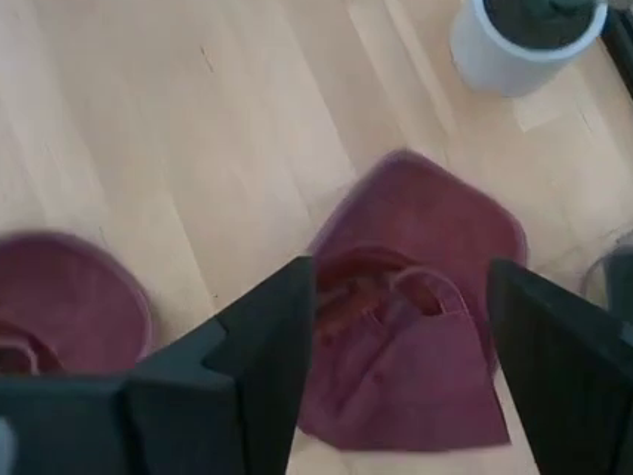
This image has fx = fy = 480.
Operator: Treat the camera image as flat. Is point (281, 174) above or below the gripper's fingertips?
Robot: above
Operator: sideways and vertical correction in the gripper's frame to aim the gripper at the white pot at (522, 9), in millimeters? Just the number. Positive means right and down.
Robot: [+101, -67]
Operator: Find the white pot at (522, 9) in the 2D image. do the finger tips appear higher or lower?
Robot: lower
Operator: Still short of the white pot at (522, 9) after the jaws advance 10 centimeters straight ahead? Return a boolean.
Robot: true
